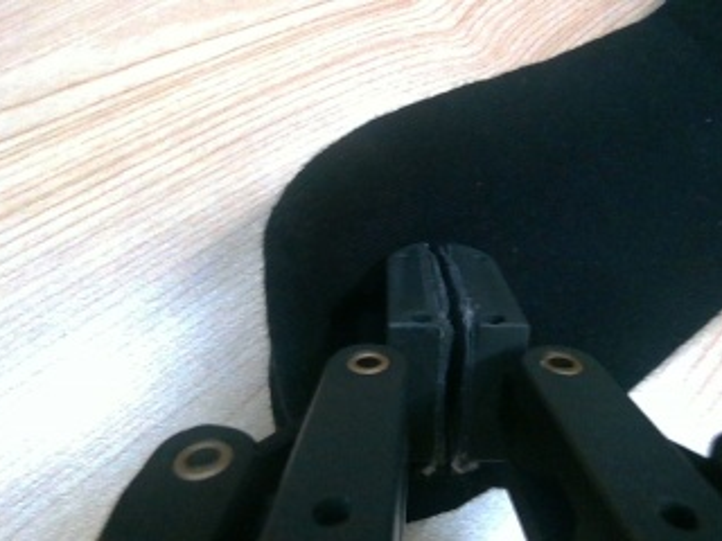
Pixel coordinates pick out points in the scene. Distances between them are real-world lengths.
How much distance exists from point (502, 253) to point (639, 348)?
0.04 m

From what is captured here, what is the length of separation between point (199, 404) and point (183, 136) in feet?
0.22

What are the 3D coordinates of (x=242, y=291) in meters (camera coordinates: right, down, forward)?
(-0.026, 0.005, 0.112)

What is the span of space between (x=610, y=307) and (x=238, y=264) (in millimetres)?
83

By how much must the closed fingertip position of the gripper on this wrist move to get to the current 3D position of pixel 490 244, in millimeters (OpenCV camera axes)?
(11, -13, -9)

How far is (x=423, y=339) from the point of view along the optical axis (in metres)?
0.07

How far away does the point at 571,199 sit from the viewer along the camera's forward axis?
11.1 centimetres

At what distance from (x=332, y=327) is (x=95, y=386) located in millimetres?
51

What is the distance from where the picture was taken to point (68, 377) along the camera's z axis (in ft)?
0.34

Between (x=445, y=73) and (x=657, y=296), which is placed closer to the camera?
(x=657, y=296)

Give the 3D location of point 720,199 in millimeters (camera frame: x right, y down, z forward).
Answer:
(93, -18, 120)

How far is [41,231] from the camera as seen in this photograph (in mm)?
113

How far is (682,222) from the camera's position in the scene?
115mm

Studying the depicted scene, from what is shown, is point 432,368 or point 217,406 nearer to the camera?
point 432,368

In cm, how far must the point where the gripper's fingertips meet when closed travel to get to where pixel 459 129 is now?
4.1

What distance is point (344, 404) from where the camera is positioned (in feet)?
0.21

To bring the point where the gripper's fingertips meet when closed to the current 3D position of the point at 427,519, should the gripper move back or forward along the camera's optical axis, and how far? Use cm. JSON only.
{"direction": "back", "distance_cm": 2.8}

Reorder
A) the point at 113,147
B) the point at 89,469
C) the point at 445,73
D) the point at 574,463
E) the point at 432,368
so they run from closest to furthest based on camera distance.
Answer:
the point at 574,463
the point at 432,368
the point at 89,469
the point at 113,147
the point at 445,73

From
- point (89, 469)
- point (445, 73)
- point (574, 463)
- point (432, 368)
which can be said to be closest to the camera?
point (574, 463)

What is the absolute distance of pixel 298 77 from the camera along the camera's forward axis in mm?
137

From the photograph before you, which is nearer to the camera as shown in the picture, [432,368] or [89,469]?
[432,368]

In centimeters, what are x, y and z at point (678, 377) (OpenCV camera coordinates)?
(7.8, 2.6, 11.5)

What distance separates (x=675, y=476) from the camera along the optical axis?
0.162 feet

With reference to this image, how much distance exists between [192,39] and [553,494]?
5.52 inches

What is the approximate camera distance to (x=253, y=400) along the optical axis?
101 mm

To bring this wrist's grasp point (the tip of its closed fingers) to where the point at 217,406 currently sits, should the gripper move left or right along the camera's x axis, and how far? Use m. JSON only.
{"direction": "left", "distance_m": 0.046}

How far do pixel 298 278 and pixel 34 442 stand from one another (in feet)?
0.20
